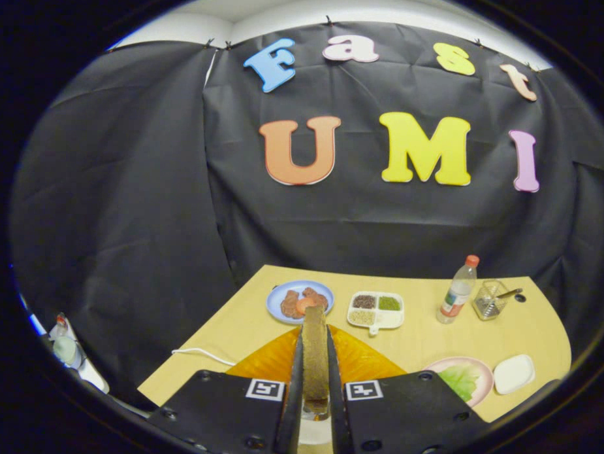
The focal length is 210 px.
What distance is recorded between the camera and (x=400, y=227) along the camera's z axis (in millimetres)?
745

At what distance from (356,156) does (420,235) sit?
429 mm

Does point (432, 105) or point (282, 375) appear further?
point (432, 105)

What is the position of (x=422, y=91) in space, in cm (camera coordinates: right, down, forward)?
(44.0, -61.1, 53.3)

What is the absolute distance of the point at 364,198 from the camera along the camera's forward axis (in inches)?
29.99

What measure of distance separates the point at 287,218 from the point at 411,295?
1.873 feet

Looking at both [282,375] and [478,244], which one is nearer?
[282,375]

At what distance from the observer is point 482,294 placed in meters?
0.415

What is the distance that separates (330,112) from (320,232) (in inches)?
21.76

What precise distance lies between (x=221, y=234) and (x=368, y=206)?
663 mm

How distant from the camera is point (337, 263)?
2.809 ft

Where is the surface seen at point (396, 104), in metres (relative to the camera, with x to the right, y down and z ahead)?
(0.334, -0.532, 0.599)

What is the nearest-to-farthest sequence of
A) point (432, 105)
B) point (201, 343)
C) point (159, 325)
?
point (201, 343) → point (432, 105) → point (159, 325)

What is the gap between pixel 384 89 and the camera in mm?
588

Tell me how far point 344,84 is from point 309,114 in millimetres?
209

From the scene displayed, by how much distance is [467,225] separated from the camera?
644 millimetres

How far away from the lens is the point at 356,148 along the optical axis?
714mm

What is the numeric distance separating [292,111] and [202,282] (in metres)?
0.916

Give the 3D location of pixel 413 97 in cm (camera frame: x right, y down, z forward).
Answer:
(40.1, -57.1, 56.0)

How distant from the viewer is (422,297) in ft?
1.839

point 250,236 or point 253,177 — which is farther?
point 250,236

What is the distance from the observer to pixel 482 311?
1.255ft

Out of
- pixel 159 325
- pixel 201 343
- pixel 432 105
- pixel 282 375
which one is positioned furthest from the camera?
pixel 159 325
